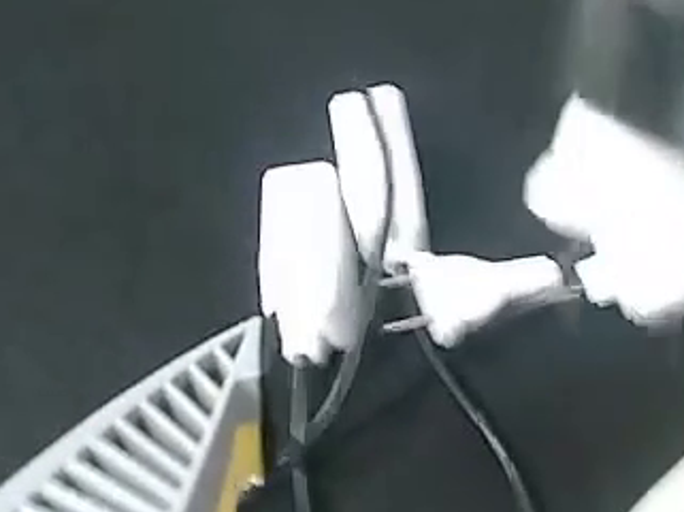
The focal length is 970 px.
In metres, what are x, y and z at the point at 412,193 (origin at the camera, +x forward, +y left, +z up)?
(0.279, -0.020, 0.018)

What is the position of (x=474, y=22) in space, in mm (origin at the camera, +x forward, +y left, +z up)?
(342, -47, 83)

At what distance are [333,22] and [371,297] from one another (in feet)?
0.41

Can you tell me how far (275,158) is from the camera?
32.3 centimetres

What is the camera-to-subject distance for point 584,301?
0.28 m

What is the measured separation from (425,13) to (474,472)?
17.1 cm

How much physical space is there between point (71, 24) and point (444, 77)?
0.509 ft

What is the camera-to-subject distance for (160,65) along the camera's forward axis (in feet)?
1.18

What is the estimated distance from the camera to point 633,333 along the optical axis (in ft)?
0.88

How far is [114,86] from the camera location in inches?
14.02

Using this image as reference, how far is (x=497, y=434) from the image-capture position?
0.851ft

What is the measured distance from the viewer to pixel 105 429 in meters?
0.10

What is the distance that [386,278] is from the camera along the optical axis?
0.918 ft

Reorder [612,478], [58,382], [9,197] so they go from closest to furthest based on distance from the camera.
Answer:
[612,478] → [58,382] → [9,197]

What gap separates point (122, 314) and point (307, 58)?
0.377 ft

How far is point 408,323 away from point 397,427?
0.03 meters

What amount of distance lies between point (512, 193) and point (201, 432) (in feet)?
0.68

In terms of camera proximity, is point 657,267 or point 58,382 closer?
point 657,267

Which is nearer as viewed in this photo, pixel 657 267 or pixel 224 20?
pixel 657 267

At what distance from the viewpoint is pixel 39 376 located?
294 millimetres

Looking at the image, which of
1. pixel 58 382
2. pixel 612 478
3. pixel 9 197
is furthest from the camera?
pixel 9 197

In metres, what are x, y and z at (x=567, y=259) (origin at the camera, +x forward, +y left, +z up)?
(0.280, -0.065, -0.001)

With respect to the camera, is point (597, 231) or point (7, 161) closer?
point (597, 231)
